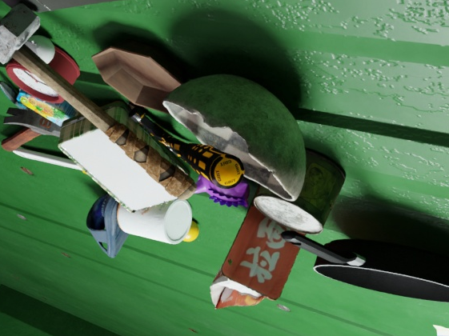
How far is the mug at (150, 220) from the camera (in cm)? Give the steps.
Edge pixels: (118, 226), (193, 218)
Physical size across the line of sight ≈ 13.0 cm
Size in pixels = √((193 − 118)² + (226 − 218)²) = 75 px
Focal length ≈ 730 px
Depth = focal length × physical size ÷ size in pixels = 730 × 13.0 ÷ 75 = 126.5 cm
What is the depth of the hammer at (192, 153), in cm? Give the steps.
Edge pixels: (132, 118), (243, 177)
Physical size across the line of sight ≈ 15.1 cm
Size in pixels = √((243 − 132)² + (177 − 118)²) = 126 px
Depth = focal length × physical size ÷ size in pixels = 730 × 15.1 ÷ 126 = 87.5 cm
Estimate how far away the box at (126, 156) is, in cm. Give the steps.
Edge pixels: (82, 116), (159, 205)
Physical size across the line of sight ≈ 17.5 cm
Size in pixels = √((159 − 82)² + (205 − 116)²) = 118 px
Depth = focal length × physical size ÷ size in pixels = 730 × 17.5 ÷ 118 = 108.3 cm
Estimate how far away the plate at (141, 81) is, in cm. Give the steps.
Edge pixels: (99, 51), (173, 90)
Physical size across the line of sight ≈ 10.1 cm
Size in pixels = √((173 − 99)² + (90 − 51)²) = 84 px
Depth = focal length × physical size ÷ size in pixels = 730 × 10.1 ÷ 84 = 87.8 cm
